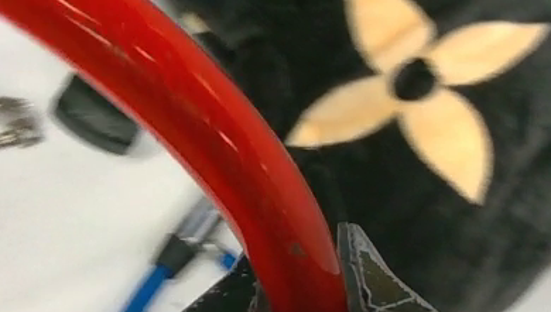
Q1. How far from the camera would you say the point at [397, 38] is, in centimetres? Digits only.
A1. 37.7

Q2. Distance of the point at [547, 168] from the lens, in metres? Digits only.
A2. 0.378

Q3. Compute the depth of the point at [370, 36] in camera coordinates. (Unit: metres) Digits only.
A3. 0.382

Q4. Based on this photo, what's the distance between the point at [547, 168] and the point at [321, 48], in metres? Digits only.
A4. 0.164

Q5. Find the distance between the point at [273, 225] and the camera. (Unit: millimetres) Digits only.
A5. 94

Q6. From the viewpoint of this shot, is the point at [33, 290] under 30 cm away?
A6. no

